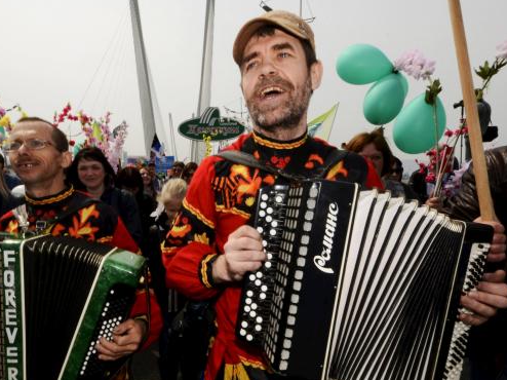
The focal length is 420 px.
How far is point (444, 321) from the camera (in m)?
0.717
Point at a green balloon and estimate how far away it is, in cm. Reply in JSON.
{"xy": [362, 64], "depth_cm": 208.4}
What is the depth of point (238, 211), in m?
0.826
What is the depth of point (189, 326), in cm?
125.1
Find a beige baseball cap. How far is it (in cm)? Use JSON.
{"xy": [279, 23], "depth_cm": 84.1}
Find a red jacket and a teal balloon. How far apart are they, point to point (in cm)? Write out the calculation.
Red jacket: pixel (201, 249), depth ≈ 82.4 cm
Teal balloon: pixel (419, 125), depth ≈ 199.8 cm
Difference across the image ≈ 96.5 cm
Depth difference = 199.8 - 82.4 = 117.4 cm
Distance = sqrt(difference across the image^2 + depth difference^2) = sqrt(96.5^2 + 117.4^2) = 152.0 cm
